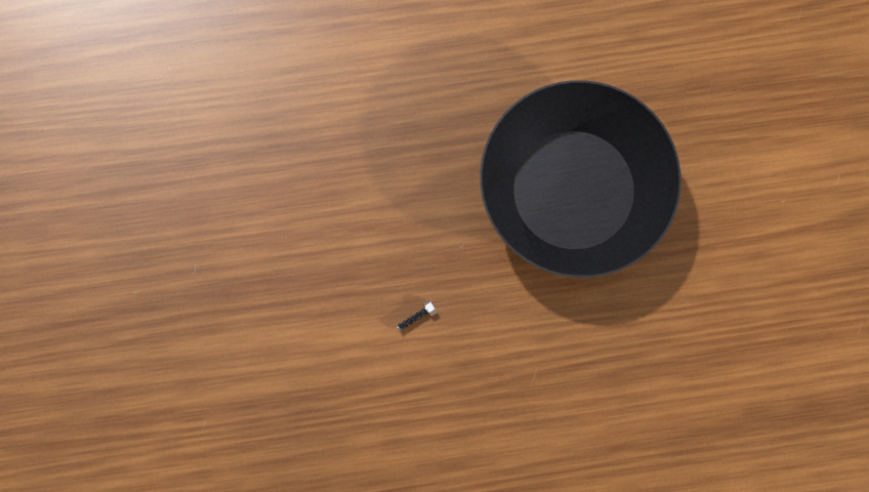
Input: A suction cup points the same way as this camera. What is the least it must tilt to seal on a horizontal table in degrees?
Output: Roughly 9 degrees
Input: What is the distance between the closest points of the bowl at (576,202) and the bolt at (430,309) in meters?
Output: Roughly 0.046 metres
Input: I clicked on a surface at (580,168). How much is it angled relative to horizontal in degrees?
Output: Roughly 0 degrees
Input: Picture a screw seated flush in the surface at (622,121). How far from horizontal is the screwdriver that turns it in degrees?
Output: Roughly 32 degrees
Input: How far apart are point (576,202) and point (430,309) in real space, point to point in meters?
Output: Roughly 0.085 metres
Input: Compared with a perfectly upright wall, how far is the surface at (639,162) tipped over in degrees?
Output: Roughly 36 degrees
